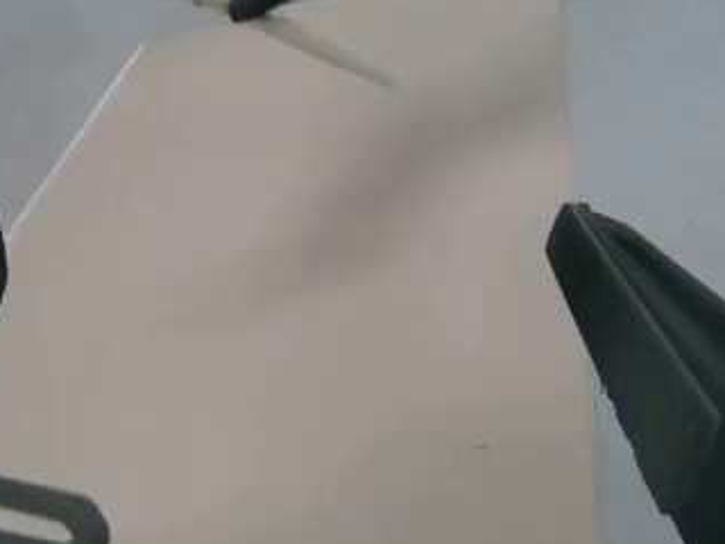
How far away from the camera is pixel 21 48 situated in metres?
0.823

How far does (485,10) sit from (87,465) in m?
0.636

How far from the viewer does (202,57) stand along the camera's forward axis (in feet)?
3.208

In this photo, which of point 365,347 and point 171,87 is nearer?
point 365,347

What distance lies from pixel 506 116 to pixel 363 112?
0.146 metres

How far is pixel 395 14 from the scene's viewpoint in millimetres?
893

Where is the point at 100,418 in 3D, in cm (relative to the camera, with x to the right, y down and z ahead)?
(-19.2, 10.8, 51.5)

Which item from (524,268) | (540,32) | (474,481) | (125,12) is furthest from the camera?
(125,12)

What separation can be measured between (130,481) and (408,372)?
195 millimetres

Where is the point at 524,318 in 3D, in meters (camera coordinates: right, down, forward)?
(0.099, 0.030, 0.492)

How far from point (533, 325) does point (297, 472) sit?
0.174 meters

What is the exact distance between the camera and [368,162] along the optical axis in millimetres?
677

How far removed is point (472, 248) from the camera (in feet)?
1.825

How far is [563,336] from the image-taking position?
1.556ft

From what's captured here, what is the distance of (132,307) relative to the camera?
0.605 meters

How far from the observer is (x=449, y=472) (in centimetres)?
42.0

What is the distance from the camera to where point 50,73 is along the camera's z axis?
0.874 metres

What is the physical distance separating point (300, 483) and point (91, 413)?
18.5cm

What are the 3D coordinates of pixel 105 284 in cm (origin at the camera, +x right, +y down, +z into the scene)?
(-23.4, 1.2, 64.0)

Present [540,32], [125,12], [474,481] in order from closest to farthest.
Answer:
[474,481], [540,32], [125,12]

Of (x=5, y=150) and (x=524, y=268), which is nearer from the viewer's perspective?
(x=524, y=268)

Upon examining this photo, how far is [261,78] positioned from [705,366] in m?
0.831

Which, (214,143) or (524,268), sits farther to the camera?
(214,143)
